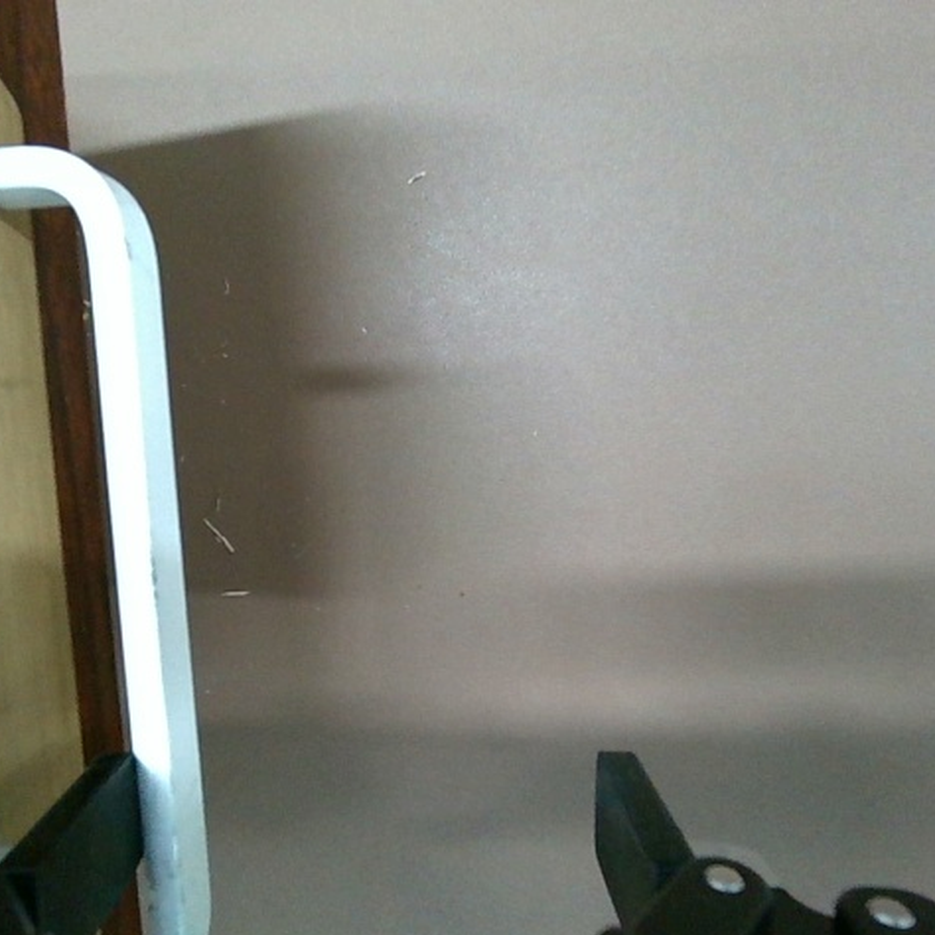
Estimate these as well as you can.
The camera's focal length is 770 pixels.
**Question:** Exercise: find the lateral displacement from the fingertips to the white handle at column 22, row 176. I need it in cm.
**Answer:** 6.5 left

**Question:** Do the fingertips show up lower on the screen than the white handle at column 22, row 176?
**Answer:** yes

